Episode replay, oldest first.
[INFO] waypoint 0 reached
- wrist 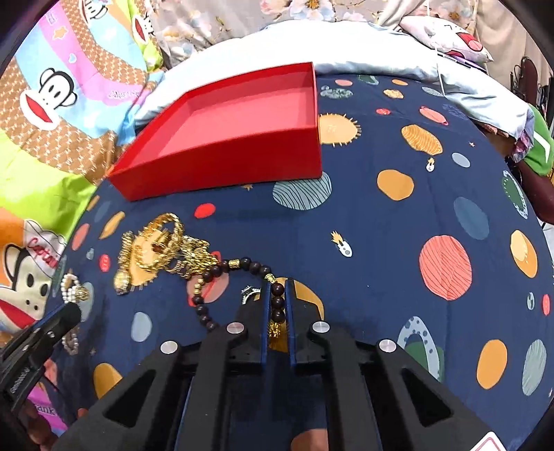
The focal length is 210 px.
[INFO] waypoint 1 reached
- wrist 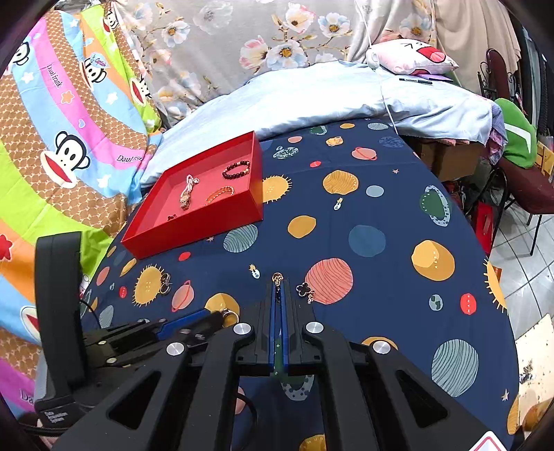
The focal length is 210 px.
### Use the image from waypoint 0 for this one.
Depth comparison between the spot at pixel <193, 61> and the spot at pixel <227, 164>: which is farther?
spot at pixel <193, 61>

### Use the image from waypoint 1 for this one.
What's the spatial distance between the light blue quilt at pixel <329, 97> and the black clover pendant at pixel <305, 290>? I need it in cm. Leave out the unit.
55.9

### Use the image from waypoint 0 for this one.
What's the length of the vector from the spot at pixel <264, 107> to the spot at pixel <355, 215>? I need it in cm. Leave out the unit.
23.1

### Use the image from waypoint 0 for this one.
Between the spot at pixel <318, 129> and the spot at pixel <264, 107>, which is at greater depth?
spot at pixel <264, 107>

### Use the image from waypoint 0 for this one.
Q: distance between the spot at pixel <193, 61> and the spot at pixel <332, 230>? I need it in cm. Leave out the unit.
98.7

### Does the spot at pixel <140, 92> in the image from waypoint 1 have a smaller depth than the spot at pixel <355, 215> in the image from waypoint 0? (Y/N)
N

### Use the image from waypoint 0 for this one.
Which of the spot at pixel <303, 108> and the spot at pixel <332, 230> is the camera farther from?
spot at pixel <303, 108>

